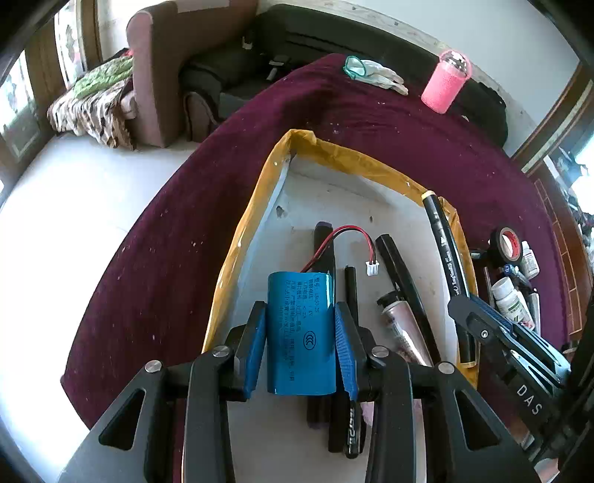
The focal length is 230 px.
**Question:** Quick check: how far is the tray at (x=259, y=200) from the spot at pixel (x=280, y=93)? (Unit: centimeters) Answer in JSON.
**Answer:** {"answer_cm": 23.8}

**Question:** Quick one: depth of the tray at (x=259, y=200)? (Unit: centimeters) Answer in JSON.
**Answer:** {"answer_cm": 12.7}

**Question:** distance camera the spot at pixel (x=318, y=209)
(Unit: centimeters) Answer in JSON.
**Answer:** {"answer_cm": 18.8}

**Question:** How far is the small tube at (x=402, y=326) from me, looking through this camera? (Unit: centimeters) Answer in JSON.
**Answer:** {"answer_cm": 13.7}

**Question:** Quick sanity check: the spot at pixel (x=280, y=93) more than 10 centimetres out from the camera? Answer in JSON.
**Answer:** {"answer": true}

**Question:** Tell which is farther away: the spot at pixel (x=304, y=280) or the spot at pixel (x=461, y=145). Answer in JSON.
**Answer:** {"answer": "spot at pixel (x=461, y=145)"}

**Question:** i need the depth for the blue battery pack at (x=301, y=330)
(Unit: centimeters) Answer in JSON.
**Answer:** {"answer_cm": 11.4}

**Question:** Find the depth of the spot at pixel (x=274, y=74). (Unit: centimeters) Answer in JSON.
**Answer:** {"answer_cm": 93.7}

